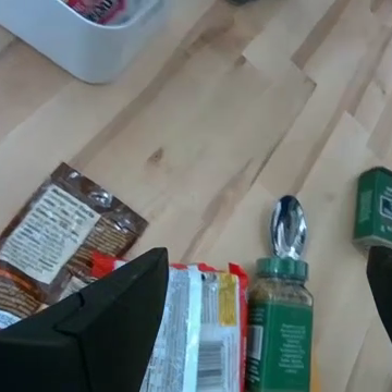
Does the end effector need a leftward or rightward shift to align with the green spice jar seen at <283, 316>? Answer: Right
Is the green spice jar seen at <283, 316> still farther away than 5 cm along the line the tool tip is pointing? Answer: Yep
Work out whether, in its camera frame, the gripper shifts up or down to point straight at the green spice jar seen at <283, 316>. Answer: Down
